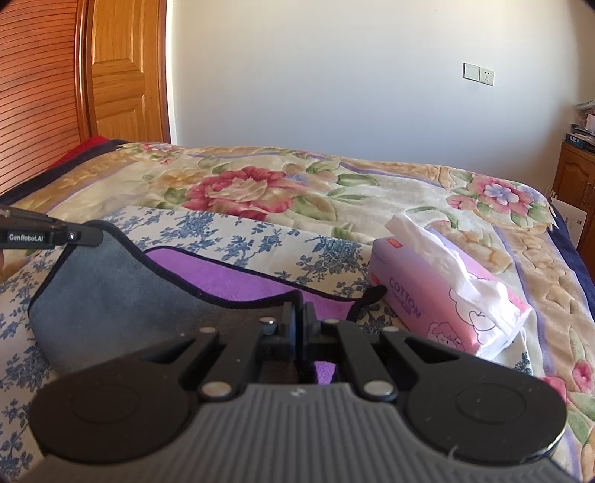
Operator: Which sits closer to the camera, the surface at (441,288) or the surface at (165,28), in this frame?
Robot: The surface at (441,288)
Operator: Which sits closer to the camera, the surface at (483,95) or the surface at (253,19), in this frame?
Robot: The surface at (483,95)
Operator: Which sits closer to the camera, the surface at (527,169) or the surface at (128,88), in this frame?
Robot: The surface at (527,169)
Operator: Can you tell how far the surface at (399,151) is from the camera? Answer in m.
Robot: Around 1.4 metres
